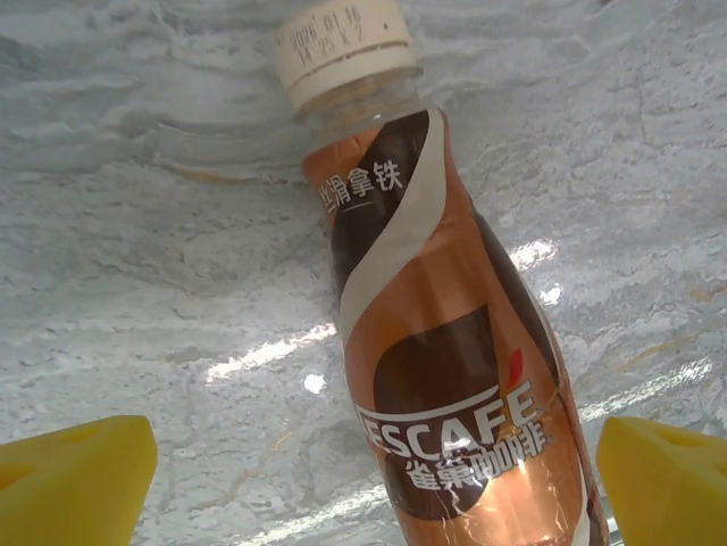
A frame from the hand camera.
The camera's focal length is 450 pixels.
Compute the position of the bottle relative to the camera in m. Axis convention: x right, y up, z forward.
(0.019, -0.022, 0.096)
